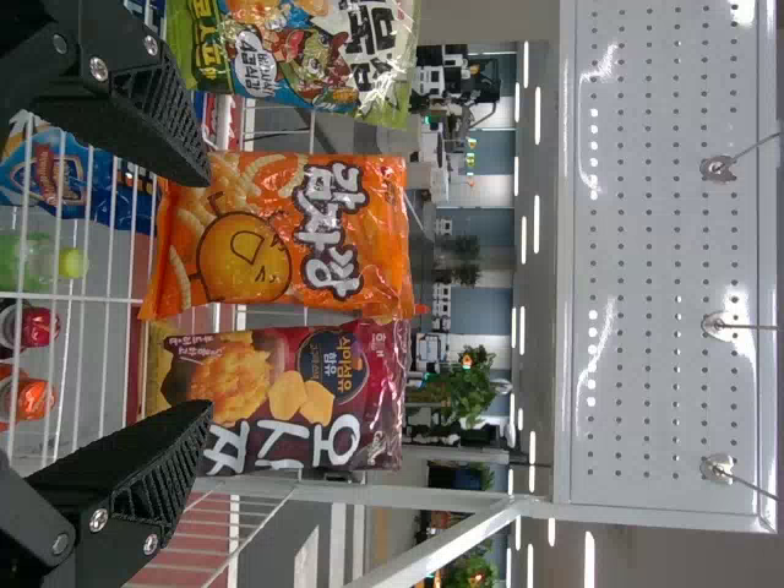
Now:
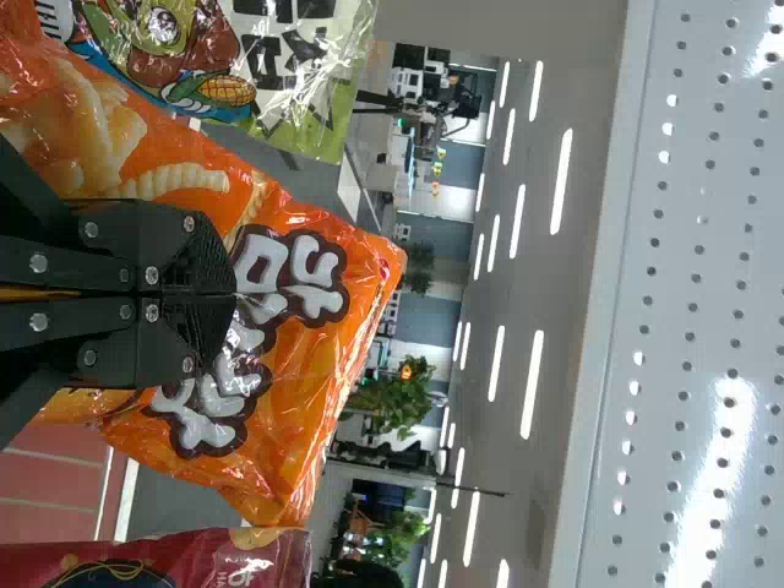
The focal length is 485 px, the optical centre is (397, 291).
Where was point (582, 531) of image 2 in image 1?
[575, 310]
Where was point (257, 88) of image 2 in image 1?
[359, 91]
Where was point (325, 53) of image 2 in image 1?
[392, 67]
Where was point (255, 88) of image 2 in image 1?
[358, 91]
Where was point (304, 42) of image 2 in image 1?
[381, 62]
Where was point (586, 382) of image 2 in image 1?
[565, 226]
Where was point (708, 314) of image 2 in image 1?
[634, 177]
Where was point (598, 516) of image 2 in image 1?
[583, 301]
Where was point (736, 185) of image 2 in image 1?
[641, 100]
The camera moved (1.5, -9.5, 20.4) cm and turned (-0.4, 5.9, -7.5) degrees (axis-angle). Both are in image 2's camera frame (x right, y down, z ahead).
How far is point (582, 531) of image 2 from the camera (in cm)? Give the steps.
Match in image 1: (575, 310)
Lens distortion: small
Without the rotation = (575, 310) rotated by (0.4, -5.9, 7.5) degrees = (517, 325)
Shift in y = 325 - 531 = -206 px
Pixels from centre = 325 - 291 = 34 px
Depth = (focal length * move down - pixels from centre * move ahead) / shift = (485 * (-9.5) - 34 * 20.4) / (-206) = (-4607.5 - 693.6) / (-206) = -5301.1 / (-206) = 25.7 cm
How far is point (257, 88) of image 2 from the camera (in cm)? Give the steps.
Match in image 1: (359, 91)
Lens distortion: small
Without the rotation = (359, 91) rotated by (0.4, -5.9, 7.5) degrees = (335, 78)
Shift in x = 335 - 257 = 78 px
Pixels from centre = 335 - 397 = -62 px
Depth = (focal length * move right - pixels from centre * move ahead) / shift = (485 * 1.5 - (-62) * 20.4) / 78 = (727.5 - (-1264.8)) / 78 = 1992.3 / 78 = 25.5 cm
